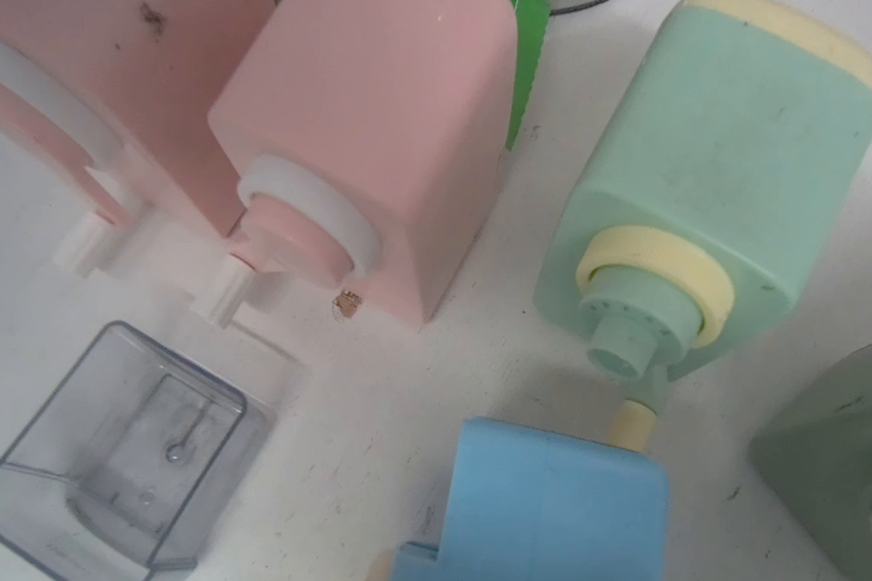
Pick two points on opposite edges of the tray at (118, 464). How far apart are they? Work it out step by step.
Real size: about 6.1 cm
Opposite edges: (33, 416), (215, 525)
Size in the image = sqrt((215 - 33)^2 + (525 - 416)^2) = 212 px
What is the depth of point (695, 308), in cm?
10.8
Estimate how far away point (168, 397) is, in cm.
17.4
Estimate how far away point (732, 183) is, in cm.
10.4
